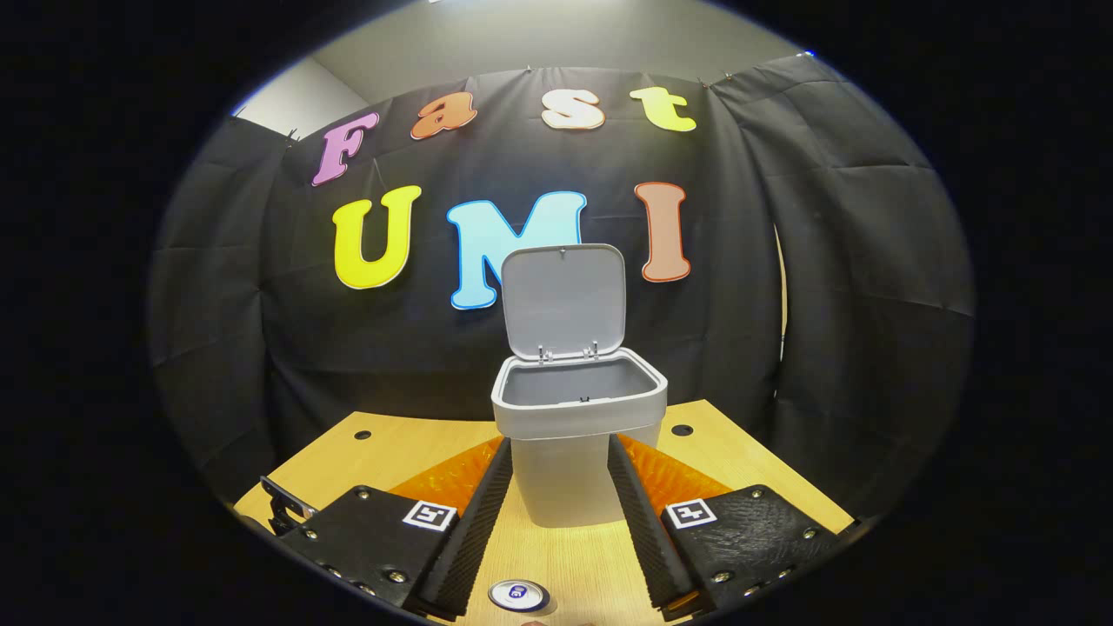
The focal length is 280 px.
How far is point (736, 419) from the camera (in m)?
0.736
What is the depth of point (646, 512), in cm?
7.0
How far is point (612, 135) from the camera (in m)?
0.593
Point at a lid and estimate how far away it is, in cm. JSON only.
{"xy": [562, 279], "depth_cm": 41.4}
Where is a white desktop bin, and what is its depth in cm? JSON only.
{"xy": [577, 392], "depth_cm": 46.1}
